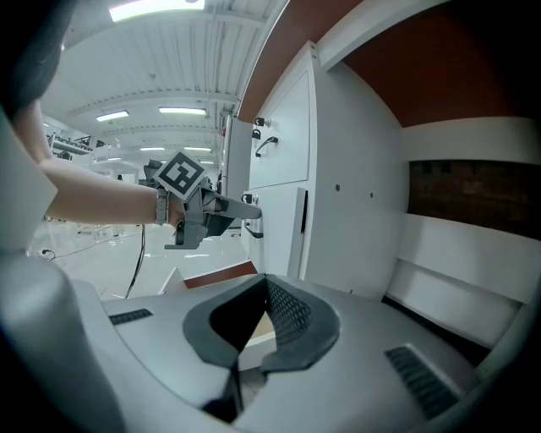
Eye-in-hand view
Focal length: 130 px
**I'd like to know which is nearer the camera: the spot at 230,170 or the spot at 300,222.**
The spot at 300,222

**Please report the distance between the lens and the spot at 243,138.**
155.9 cm

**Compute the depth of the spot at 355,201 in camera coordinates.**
16.3 cm

